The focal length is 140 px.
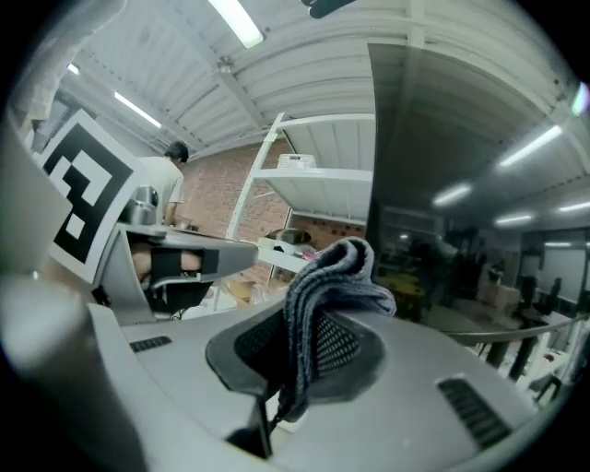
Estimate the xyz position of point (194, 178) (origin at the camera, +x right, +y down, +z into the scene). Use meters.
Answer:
(-2.344, -1.220, 2.579)

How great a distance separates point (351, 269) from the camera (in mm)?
89

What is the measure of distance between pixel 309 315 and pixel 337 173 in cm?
60.3

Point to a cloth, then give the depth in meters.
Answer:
(336, 268), 0.086 meters

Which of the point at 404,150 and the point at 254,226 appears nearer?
the point at 404,150

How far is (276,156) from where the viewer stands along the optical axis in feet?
5.617

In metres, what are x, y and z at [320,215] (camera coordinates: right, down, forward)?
(0.186, -0.152, 1.188)

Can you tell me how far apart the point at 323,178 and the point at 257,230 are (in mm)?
1079

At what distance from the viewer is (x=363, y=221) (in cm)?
104.3

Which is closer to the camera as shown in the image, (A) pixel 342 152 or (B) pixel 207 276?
(B) pixel 207 276

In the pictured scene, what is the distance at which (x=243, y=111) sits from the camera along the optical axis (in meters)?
1.538

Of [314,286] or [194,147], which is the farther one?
[194,147]

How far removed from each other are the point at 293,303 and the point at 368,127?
3.206 ft

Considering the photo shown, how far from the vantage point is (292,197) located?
3.315 feet

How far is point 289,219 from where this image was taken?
1.315 m

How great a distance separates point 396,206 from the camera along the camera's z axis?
14.0 cm

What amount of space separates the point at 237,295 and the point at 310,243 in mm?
763

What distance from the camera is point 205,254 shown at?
0.320ft
